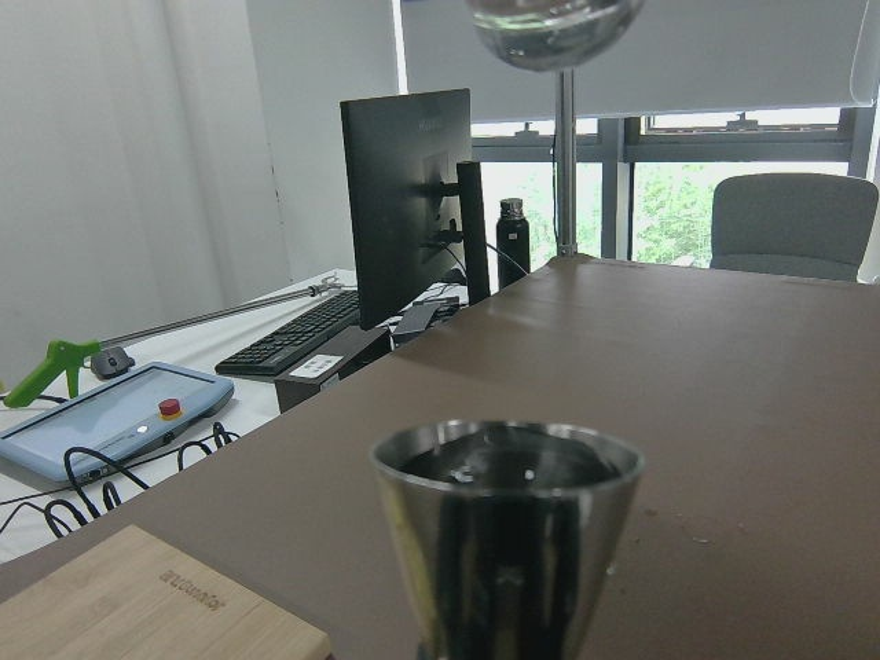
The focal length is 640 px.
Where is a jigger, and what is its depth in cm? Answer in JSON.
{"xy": [505, 512], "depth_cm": 9.1}
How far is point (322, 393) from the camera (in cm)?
81.5
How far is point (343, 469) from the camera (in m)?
0.648
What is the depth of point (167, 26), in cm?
226.9
